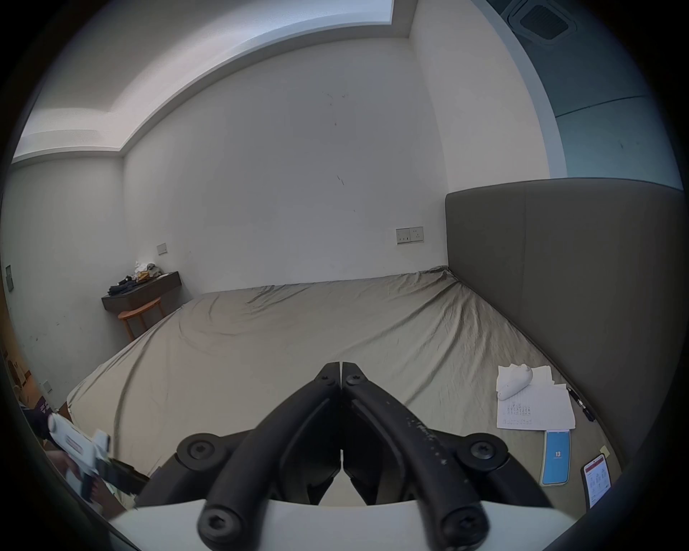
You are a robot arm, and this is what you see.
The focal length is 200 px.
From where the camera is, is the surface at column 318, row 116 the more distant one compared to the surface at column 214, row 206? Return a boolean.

false

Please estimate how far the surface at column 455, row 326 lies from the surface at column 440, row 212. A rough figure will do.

~814 mm

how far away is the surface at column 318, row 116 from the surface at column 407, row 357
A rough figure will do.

~1431 mm

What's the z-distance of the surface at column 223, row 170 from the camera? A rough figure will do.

~1213 mm

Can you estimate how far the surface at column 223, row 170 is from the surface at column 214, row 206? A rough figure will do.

~285 mm

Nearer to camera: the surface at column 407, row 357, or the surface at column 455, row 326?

the surface at column 407, row 357

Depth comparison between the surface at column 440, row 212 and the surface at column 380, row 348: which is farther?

the surface at column 440, row 212

